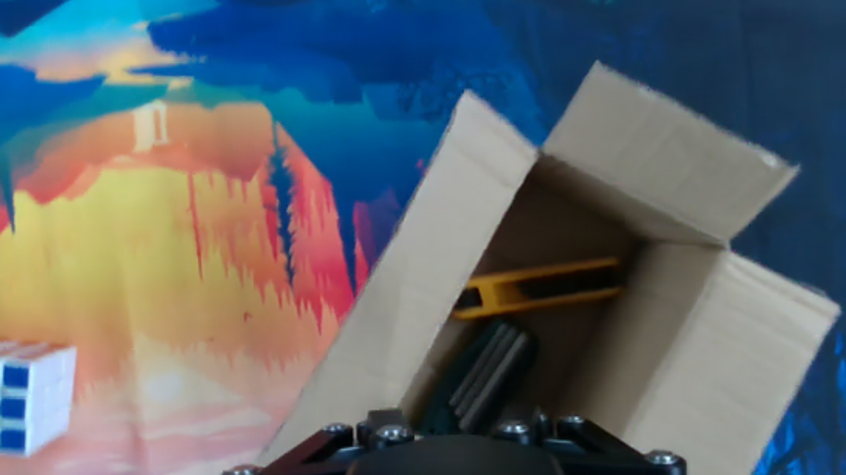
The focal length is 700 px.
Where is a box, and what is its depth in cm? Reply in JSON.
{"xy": [676, 361], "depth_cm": 34.9}
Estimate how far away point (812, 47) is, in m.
0.497
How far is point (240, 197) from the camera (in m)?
0.471
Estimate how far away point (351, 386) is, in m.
0.320
